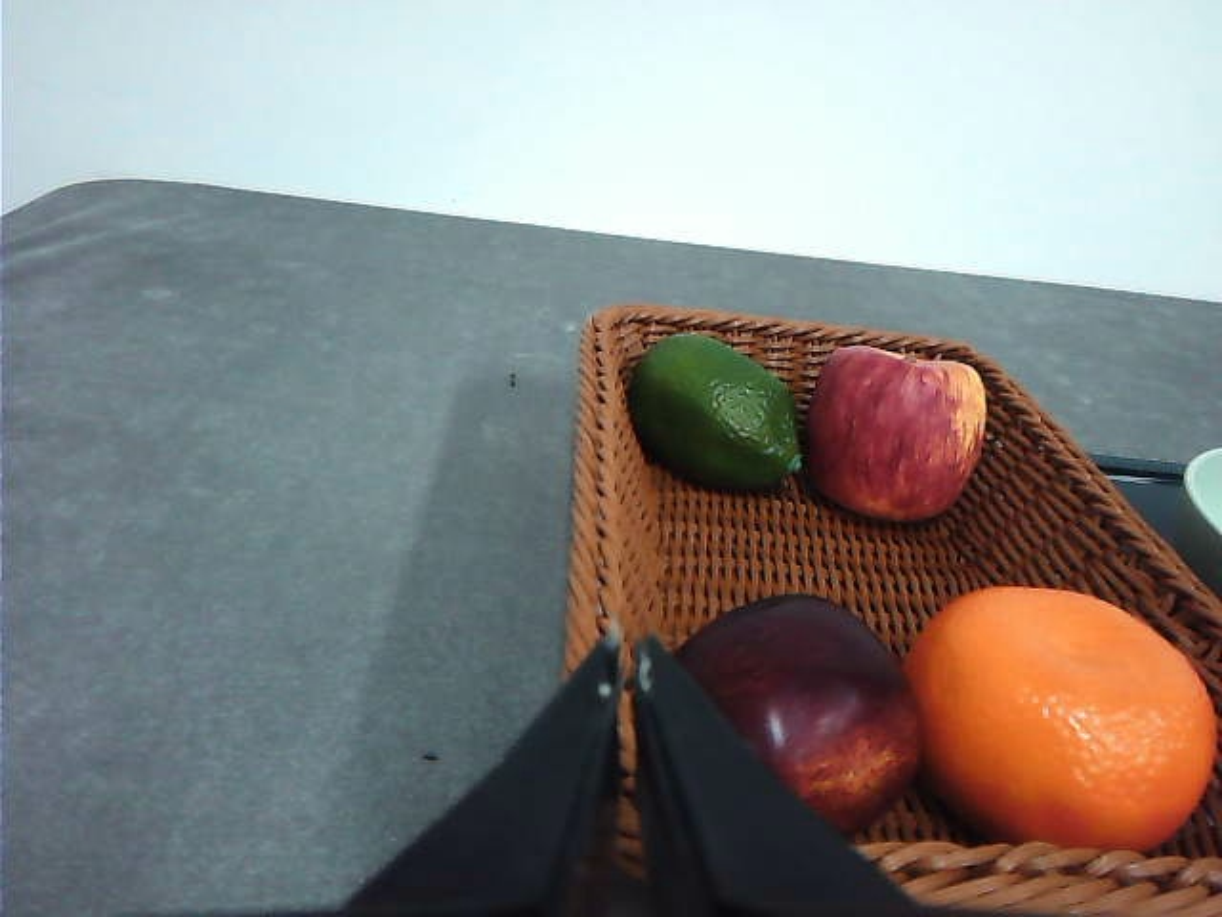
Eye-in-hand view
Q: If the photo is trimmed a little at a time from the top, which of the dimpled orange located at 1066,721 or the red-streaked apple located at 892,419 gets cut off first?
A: the red-streaked apple
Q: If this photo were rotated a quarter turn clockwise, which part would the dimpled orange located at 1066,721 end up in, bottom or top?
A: bottom
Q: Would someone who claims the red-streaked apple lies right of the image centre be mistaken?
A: no
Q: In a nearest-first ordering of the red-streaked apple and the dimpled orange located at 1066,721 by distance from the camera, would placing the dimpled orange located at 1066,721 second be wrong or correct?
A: wrong
